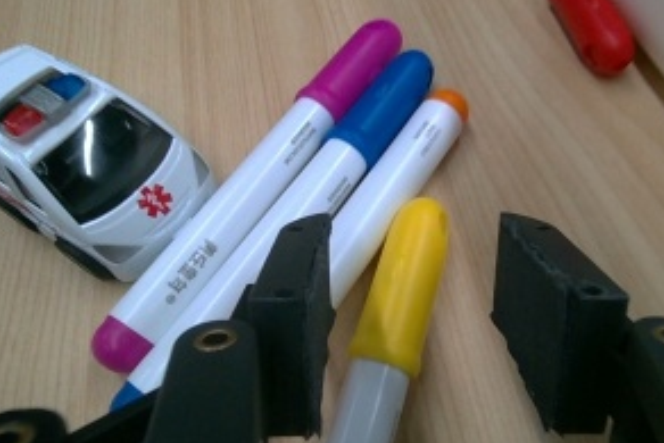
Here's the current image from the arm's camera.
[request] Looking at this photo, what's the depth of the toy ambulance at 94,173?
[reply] roughly 11.8 centimetres
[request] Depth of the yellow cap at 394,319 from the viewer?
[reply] roughly 11.4 centimetres
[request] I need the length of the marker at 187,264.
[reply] roughly 13.1 centimetres
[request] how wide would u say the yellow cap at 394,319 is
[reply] roughly 1.5 centimetres
